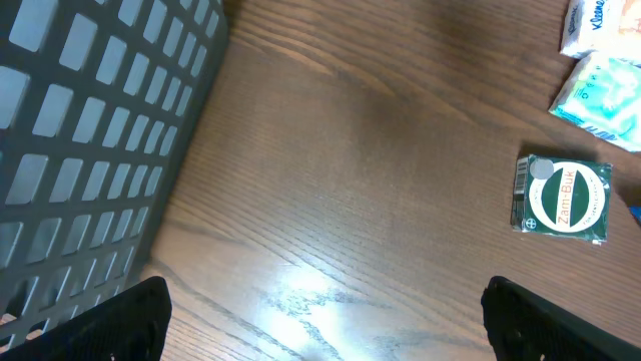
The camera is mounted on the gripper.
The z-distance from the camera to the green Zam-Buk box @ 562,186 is 0.256 m.
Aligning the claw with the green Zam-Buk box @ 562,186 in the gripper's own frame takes 0.191 m right and 0.044 m down.
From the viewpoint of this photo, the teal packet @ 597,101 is 0.252 m away.
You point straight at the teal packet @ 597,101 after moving 0.216 m right and 0.017 m up.
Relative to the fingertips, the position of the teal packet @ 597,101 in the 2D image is higher.
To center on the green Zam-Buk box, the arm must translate right.
